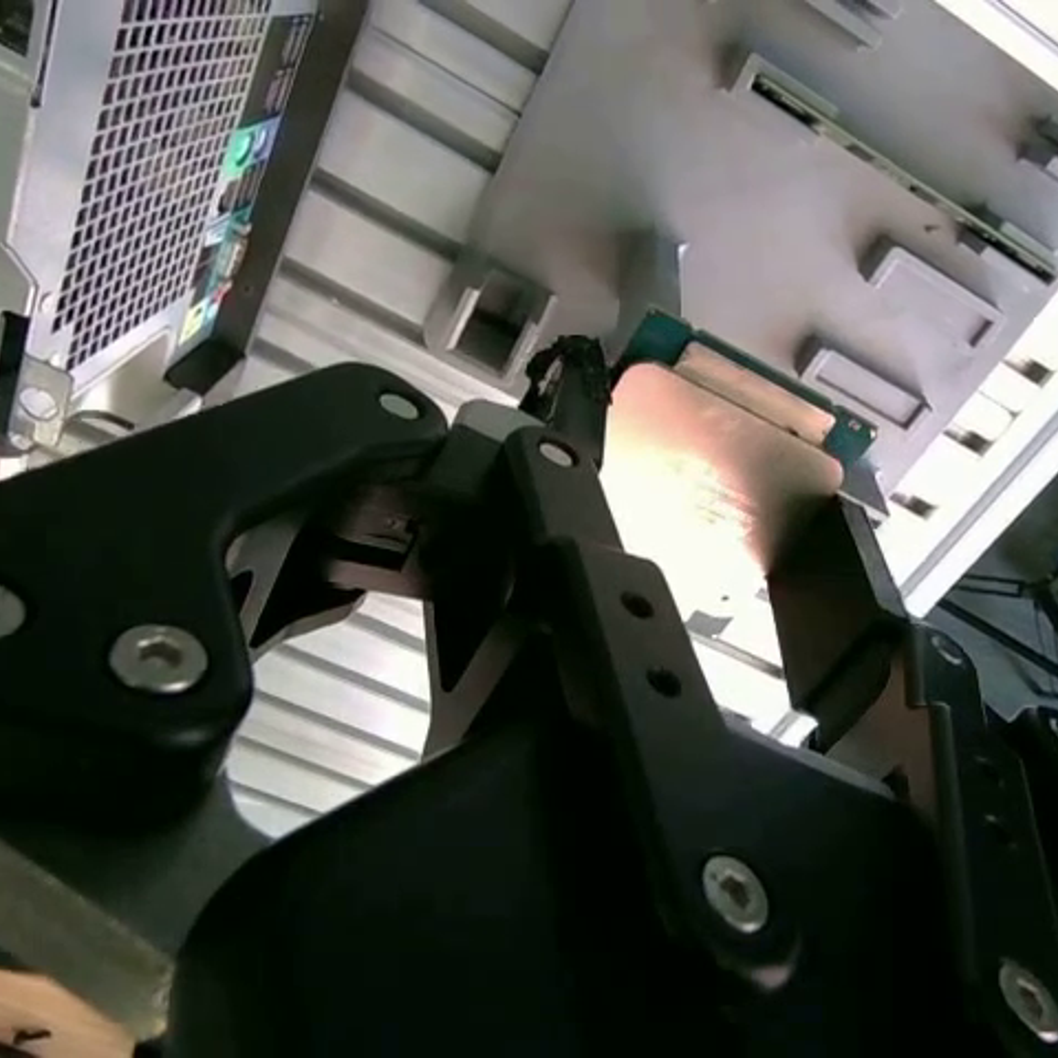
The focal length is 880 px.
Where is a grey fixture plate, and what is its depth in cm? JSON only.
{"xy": [638, 137], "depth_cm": 32.5}
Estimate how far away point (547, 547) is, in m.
0.095
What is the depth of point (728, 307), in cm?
35.8
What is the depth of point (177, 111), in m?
0.232
